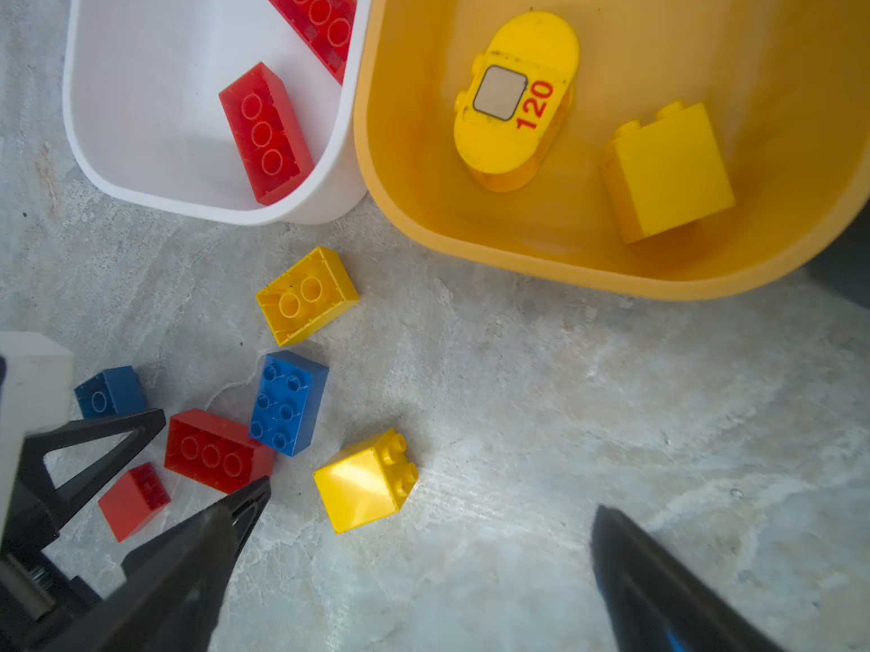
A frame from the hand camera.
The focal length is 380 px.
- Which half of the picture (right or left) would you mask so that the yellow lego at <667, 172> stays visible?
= left
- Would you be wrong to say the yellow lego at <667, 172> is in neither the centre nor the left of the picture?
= no
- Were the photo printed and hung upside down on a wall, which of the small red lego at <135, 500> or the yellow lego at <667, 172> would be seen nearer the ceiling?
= the small red lego
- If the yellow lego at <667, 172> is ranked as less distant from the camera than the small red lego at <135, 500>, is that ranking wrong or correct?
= correct
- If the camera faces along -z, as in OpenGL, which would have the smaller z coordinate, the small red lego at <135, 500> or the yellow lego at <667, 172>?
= the small red lego
